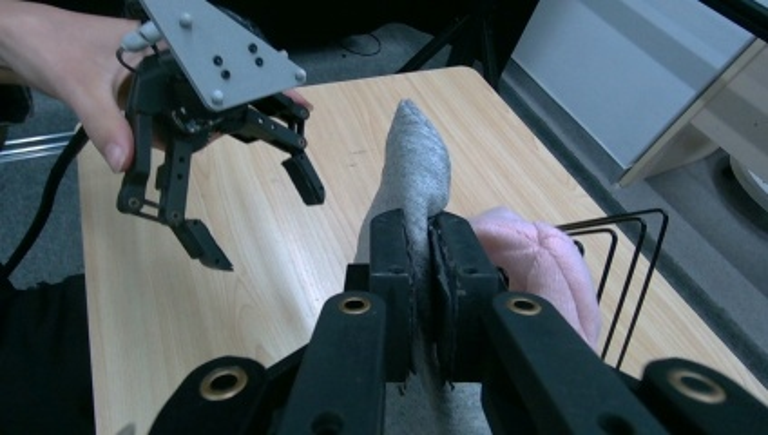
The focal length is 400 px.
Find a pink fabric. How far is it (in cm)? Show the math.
Position in the image: (529, 249)
Opposite edges: (475, 218), (597, 303)
Span in pixels = √((597 - 475)² + (303 - 218)²) = 149 px
Actual span ≈ 8.6 cm
Depth = focal length × actual span / span in pixels = 400 × 8.6 / 149 = 23.1 cm
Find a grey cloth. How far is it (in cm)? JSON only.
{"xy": [424, 189], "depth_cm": 10.9}
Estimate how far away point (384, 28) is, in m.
1.89
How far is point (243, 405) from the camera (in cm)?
5.0
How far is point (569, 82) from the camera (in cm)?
152.8
